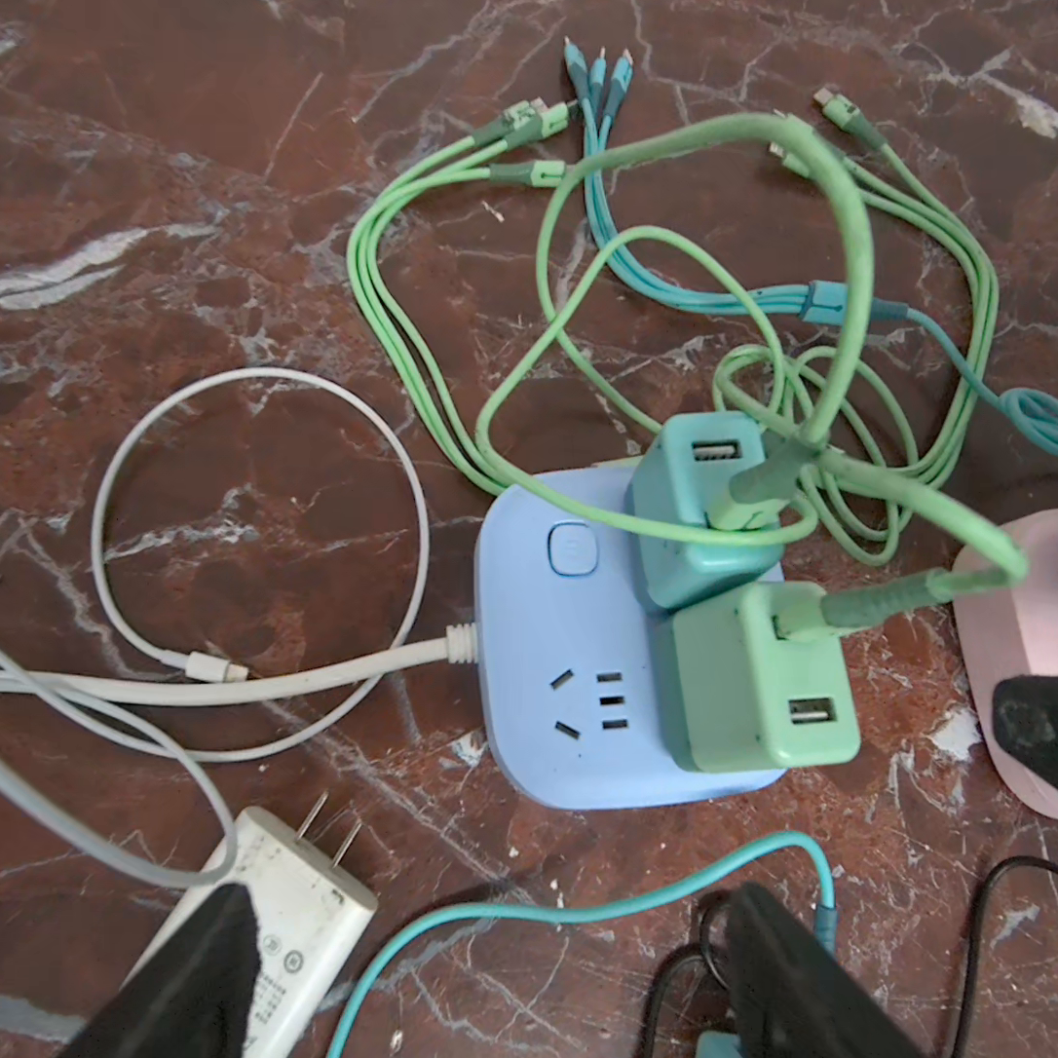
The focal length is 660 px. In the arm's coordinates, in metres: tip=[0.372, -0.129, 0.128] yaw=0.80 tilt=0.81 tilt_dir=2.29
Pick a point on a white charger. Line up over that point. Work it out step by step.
White charger: at (312, 903)
Where the gripper would land: (453, 857)
Offset right in the image ≈ -0.038 m
Offset up in the image ≈ -0.008 m
Image right, in the arm's axes = (cos(yaw), sin(yaw)) = (cos(0.80), sin(0.80)) = (0.697, 0.717)
Image up, in the arm's axes = (-sin(yaw), cos(yaw)) = (-0.717, 0.697)
Move = offset right × image right + offset up × image up = -0.038 × (0.697, 0.717) + (-0.008) × (-0.717, 0.697) = (-0.021, -0.033) m
Goal = tip + move = (0.372, -0.129) + (-0.021, -0.033) = (0.351, -0.162) m
Length of the move = √((-0.021)² + (-0.033)²) = 0.039 m
Already lined up (within 0.02 m)? 0.039 ≥ 0.02, so no
